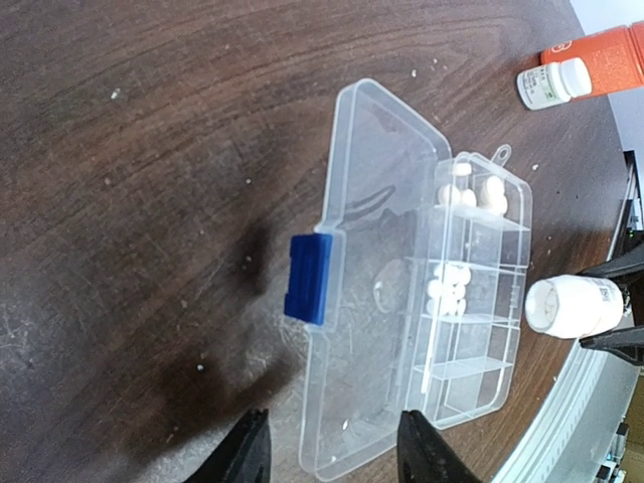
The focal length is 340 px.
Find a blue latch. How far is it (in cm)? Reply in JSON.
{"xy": [305, 301], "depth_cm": 9.3}
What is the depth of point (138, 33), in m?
0.09
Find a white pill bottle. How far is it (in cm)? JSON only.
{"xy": [550, 85], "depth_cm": 17.6}
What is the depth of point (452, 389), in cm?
15.0
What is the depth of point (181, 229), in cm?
9.9
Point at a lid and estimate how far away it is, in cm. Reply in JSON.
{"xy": [387, 150], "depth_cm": 13.6}
